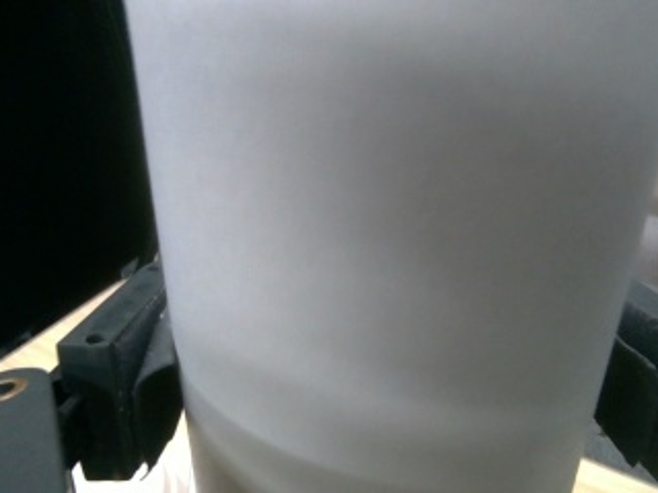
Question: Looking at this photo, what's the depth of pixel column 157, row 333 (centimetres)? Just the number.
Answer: 7.5

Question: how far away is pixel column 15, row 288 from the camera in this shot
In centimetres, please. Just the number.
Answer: 74.9

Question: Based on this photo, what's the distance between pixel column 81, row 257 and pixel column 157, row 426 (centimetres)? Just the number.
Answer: 90.3

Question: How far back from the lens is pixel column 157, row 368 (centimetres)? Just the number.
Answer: 6.8

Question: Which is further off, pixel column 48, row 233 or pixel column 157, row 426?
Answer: pixel column 48, row 233

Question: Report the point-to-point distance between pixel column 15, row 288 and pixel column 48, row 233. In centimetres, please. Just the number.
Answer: 10.9

